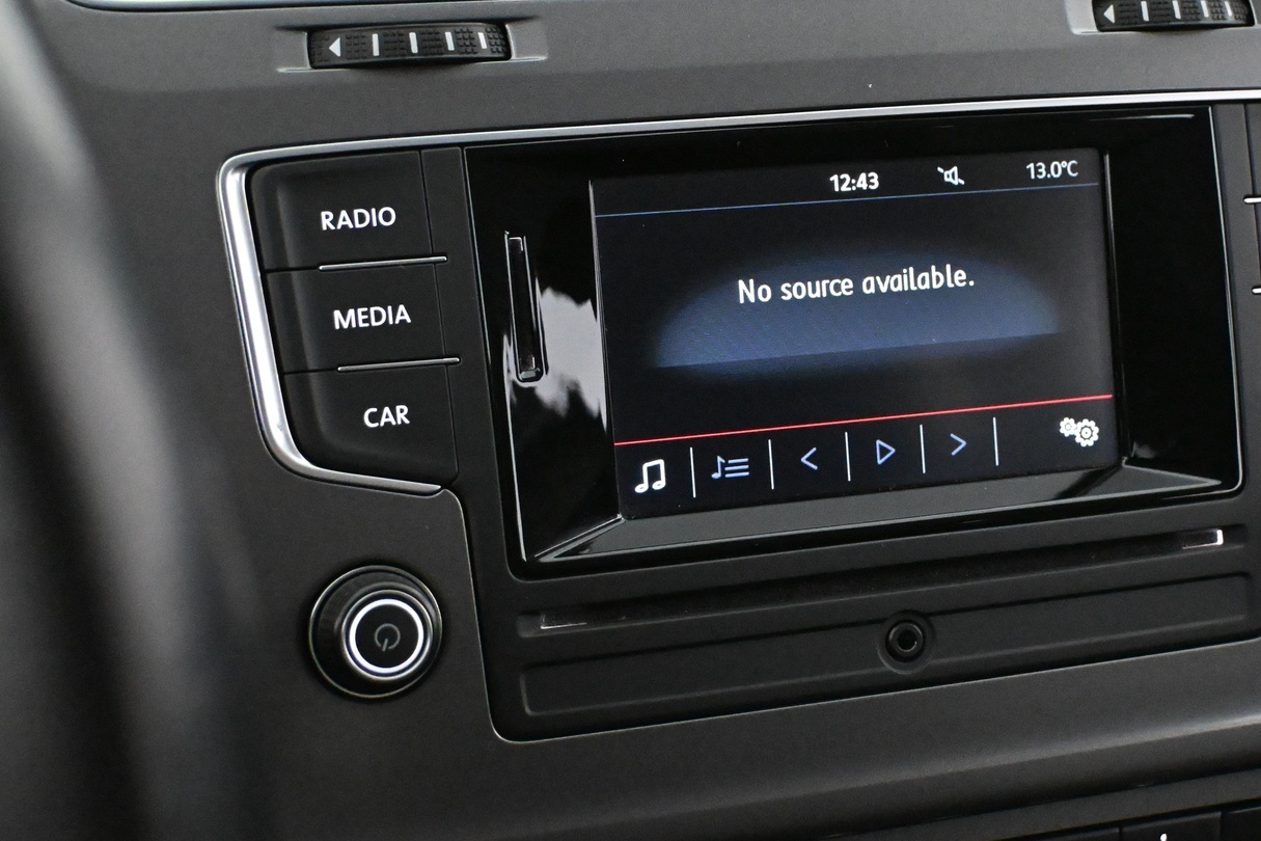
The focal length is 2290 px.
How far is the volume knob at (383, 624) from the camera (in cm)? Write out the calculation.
Edge pixels: (309, 631), (441, 631)
Actual span: about 2.4 cm
Apparent span = 441 - 309 = 132 px
Depth = focal length * actual span / apparent span = 2290 * 2.4 / 132 = 41.6 cm
